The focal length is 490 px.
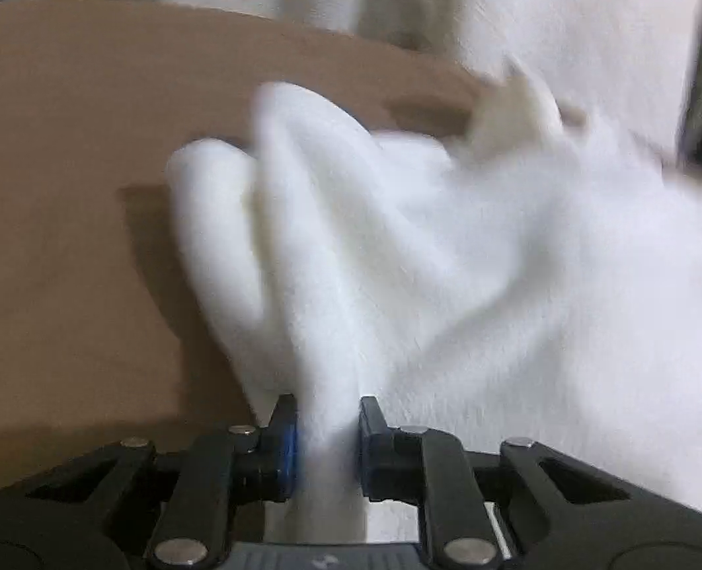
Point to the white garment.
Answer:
(482, 256)

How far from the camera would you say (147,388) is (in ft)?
0.542

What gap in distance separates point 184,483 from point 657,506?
81mm

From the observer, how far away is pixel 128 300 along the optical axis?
18.8 cm

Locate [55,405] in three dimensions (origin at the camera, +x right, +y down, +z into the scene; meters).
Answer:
(-0.105, 0.041, 0.151)

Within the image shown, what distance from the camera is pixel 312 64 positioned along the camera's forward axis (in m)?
0.372

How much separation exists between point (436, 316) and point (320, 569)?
0.401 ft

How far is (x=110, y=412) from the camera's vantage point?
0.156 m

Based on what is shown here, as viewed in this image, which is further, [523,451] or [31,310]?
[31,310]

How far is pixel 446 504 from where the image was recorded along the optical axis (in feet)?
0.242

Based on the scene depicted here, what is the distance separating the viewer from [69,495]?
0.245 feet

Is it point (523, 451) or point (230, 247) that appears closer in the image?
point (523, 451)

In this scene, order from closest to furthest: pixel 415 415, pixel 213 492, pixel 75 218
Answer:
1. pixel 213 492
2. pixel 415 415
3. pixel 75 218

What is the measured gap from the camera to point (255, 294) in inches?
6.31

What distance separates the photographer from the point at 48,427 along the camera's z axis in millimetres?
145

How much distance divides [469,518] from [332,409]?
0.069 meters

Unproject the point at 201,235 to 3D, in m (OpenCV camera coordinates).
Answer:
(-0.053, -0.018, 0.170)

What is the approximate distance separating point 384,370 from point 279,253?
0.171ft
